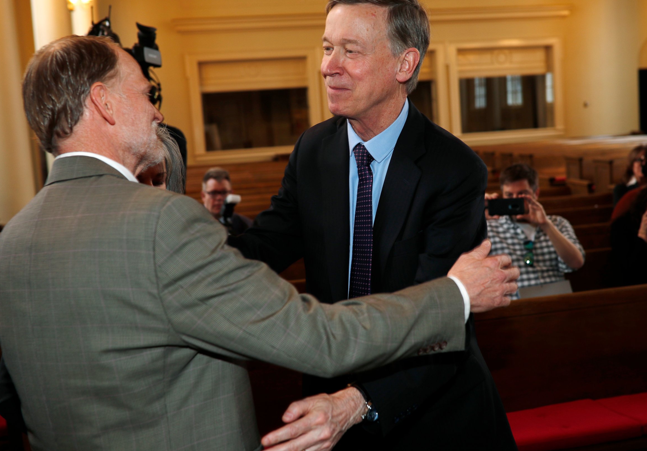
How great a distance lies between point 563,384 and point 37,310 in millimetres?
2287

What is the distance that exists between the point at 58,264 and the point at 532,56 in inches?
713

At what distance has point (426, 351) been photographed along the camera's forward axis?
1196mm

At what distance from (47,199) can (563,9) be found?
18.3 metres

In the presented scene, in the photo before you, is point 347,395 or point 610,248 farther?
point 610,248

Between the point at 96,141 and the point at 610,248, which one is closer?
the point at 96,141

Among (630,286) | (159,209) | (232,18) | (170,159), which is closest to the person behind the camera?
(159,209)

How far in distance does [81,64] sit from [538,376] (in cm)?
224

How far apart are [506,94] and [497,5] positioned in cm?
233

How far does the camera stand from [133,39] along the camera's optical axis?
1518 cm

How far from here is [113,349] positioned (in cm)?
103

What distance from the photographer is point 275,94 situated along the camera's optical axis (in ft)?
54.8

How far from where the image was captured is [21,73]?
26.6 feet

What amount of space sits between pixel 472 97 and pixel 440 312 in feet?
55.5

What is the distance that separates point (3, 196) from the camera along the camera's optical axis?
722 cm

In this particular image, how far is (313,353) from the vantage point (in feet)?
3.43

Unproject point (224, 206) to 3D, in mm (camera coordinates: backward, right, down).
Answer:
(-3748, -581, -114)

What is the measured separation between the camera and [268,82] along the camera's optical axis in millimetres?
16411

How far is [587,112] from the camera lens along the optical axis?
17618 mm

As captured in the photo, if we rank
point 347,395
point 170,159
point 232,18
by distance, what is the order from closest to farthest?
point 347,395, point 170,159, point 232,18

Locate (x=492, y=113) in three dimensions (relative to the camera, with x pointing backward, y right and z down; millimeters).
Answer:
(-17471, 4615, -3059)

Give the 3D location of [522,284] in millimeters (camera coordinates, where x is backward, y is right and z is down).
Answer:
(-3356, 1043, 308)

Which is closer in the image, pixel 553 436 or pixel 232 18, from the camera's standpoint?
pixel 553 436
